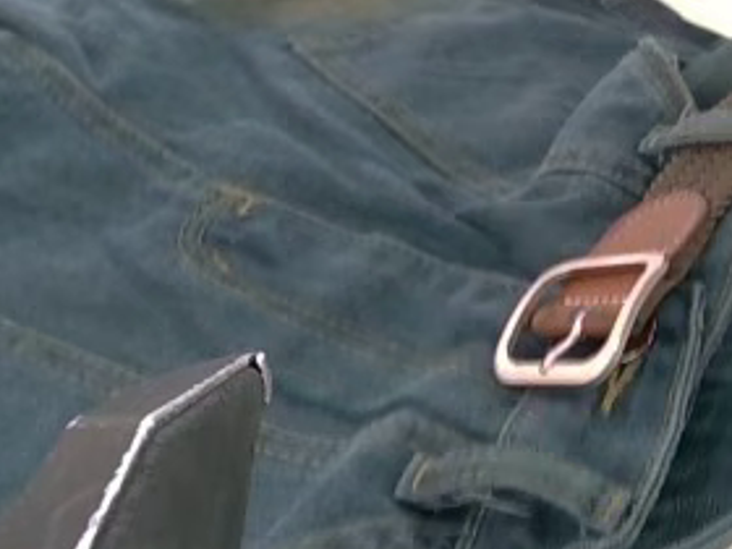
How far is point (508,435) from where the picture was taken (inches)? 9.5
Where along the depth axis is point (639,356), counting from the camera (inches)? 9.6
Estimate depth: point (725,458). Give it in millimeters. 239
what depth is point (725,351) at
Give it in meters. 0.266
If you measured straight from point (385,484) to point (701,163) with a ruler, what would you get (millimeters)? 133
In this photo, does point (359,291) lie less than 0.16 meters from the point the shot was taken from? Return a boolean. False
